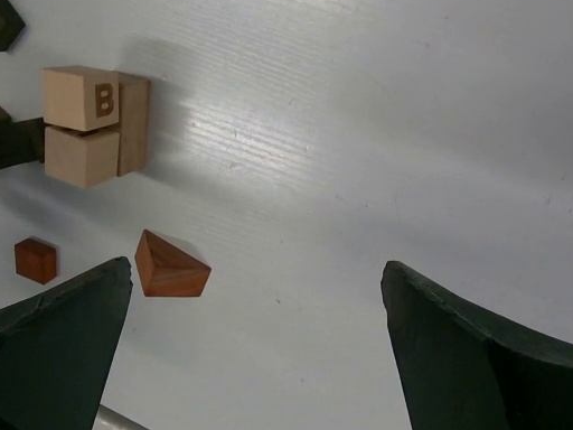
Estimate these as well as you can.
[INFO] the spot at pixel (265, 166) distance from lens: 0.278 m.
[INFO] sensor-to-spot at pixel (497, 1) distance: 0.212 m.
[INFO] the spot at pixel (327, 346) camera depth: 0.313 m.
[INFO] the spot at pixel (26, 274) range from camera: 0.361 m.
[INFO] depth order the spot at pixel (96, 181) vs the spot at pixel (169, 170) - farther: The spot at pixel (169, 170).
